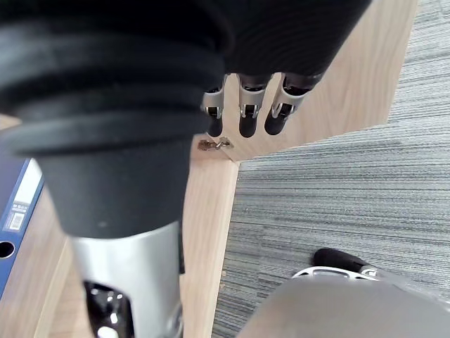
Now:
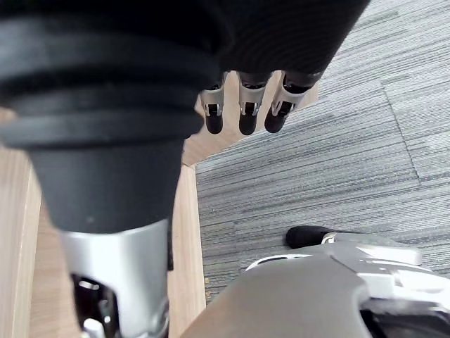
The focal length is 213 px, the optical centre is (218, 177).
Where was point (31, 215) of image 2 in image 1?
hidden
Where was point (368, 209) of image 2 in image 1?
[415, 253]
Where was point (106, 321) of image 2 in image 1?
moved
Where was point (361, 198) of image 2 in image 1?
[409, 239]
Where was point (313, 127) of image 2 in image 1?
[374, 151]
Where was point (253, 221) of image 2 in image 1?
[283, 231]
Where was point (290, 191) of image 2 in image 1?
[331, 212]
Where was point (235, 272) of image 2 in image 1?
[253, 275]
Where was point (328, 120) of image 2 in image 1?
[393, 146]
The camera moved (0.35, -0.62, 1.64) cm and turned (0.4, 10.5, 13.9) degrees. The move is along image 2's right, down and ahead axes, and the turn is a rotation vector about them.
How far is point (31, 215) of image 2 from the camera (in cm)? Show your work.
Match in image 1: hidden, so can't triangulate
Depth ≈ 26.3 cm
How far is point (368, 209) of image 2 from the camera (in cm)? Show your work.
Match in image 1: (415, 253)
Lens distortion: small
With the camera's turn undone = (415, 253) rotated by (-0.4, -10.5, -13.9) degrees = (363, 206)
Parallax in x = 363 - 368 = -5 px, too small to triangulate
Depth ≈ 53.8 cm
